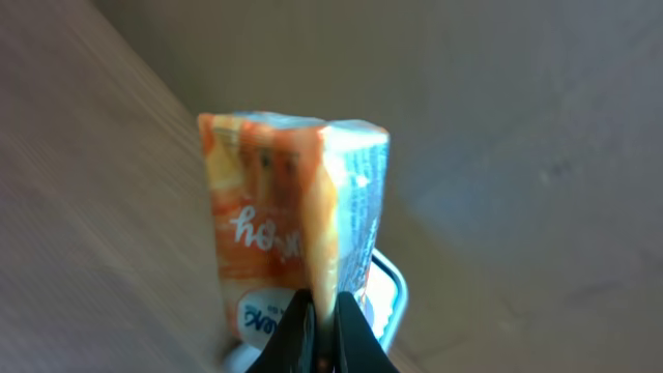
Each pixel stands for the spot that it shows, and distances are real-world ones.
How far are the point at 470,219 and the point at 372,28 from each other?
0.179m

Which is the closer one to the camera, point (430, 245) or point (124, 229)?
point (124, 229)

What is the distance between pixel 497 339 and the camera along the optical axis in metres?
0.316

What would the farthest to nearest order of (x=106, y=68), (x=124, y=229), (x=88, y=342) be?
(x=106, y=68) → (x=124, y=229) → (x=88, y=342)

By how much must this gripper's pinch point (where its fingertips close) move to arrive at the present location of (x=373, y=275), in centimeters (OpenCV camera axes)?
(3.6, 3.7, 17.4)

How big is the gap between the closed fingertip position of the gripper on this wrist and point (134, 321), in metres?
0.195

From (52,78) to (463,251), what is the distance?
400 mm

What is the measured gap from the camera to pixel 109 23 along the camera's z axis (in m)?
0.383

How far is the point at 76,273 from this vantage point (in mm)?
223

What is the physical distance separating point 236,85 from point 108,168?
5.81 inches

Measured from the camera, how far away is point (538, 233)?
0.871 ft

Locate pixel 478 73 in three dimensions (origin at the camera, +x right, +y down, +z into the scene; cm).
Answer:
(11.0, -8.2, 24.6)

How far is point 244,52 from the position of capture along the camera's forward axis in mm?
337

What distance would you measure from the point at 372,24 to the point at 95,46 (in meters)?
0.293

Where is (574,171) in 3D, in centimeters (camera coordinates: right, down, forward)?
(17.7, -1.0, 23.9)

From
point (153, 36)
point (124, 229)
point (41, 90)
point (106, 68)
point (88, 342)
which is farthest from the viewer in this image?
point (153, 36)

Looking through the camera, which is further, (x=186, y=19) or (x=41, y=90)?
(x=186, y=19)

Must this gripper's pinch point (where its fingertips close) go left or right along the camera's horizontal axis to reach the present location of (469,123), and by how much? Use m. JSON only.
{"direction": "right", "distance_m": 0.110}

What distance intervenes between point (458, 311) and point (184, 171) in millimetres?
298

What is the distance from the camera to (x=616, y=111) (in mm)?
217

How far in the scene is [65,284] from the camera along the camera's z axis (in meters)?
0.216

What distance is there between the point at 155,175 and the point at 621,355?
1.383 feet

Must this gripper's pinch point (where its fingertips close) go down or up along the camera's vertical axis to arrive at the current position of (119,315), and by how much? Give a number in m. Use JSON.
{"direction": "down", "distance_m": 0.053}

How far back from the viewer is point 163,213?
0.285 meters

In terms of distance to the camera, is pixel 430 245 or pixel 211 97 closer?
pixel 430 245

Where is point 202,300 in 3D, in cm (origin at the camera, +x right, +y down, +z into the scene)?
(-9.8, 9.1, 26.2)

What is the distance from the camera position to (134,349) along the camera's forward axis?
8.55 inches
